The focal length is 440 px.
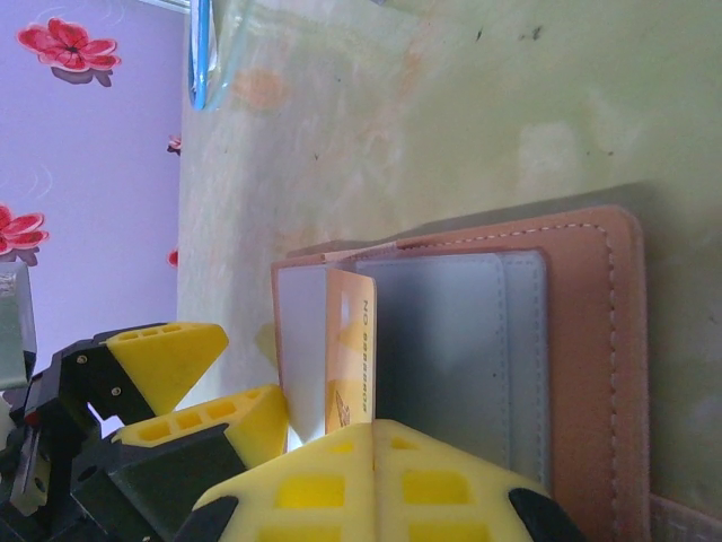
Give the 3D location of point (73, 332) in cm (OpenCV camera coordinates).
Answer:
(-40.2, 8.4, 60.2)

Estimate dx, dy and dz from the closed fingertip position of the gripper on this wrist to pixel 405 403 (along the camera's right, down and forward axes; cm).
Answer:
(0.9, -0.2, 2.3)

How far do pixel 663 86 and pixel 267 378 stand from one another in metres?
0.204

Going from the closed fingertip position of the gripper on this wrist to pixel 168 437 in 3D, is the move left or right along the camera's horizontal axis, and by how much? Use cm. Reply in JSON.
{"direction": "left", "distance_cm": 6.8}

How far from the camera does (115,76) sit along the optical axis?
642 millimetres

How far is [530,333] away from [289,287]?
12.3 cm

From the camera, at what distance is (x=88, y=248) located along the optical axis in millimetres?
616

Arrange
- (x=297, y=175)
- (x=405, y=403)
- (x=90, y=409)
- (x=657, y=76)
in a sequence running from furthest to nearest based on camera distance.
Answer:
(x=90, y=409), (x=297, y=175), (x=405, y=403), (x=657, y=76)

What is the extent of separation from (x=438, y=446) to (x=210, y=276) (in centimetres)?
33.4

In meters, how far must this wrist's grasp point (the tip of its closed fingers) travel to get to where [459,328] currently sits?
0.031

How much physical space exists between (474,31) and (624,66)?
0.040 meters

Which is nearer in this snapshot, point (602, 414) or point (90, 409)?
point (602, 414)

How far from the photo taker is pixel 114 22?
0.644m

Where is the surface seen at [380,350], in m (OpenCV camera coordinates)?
(0.005, 0.023, 0.127)

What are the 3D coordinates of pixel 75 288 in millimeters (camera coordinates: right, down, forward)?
(-402, 23, 606)

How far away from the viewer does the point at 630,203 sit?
66 mm

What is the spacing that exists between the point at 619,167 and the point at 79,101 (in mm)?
744

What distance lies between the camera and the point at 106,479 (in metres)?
0.135

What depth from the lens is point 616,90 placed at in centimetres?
6.9

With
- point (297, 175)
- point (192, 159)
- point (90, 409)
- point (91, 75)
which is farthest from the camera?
point (91, 75)

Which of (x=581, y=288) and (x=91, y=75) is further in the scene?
(x=91, y=75)

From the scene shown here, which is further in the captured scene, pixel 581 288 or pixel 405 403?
pixel 405 403

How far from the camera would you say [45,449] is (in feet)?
0.573

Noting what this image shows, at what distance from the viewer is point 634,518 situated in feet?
0.205

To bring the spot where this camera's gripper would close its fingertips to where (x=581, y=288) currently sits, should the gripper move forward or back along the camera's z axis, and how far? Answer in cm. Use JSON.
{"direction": "back", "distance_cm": 2.2}

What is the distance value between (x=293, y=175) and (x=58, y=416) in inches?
5.76

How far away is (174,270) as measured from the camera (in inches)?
26.39
